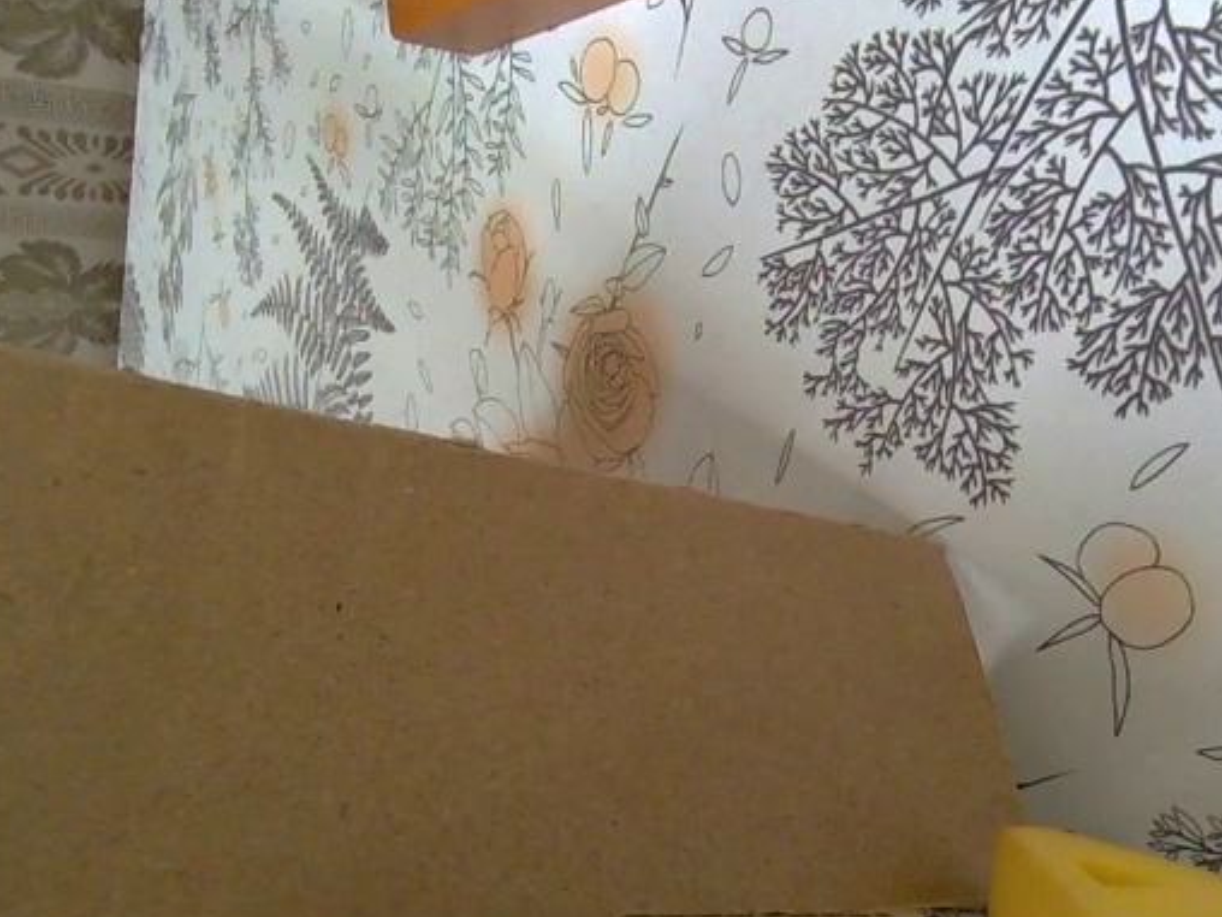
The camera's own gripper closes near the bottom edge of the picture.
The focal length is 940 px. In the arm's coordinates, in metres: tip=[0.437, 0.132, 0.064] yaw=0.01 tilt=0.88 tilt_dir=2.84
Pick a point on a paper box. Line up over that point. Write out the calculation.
Paper box: at (304, 691)
Where the gripper would land: (990, 742)
Gap right in the picture ≈ -0.009 m
Gap up in the picture ≈ 0.027 m
Picture right, in the arm's axes = (cos(yaw), sin(yaw)) = (cos(0.01), sin(0.01)) = (1.000, 0.010)
Picture up, in the arm's axes = (-sin(yaw), cos(yaw)) = (-0.010, 1.000)
Move = gap right · picture right + gap up · picture up = -0.009 · (1.000, 0.010) + 0.027 · (-0.010, 1.000) = (-0.009, 0.027) m
New position = tip + move = (0.437, 0.132) + (-0.009, 0.027) = (0.428, 0.159) m
Distance to move = √((-0.009)² + 0.027²) = 0.028 m
Lined up to begin with (within 0.02 m)? 0.028 ≥ 0.02, so no
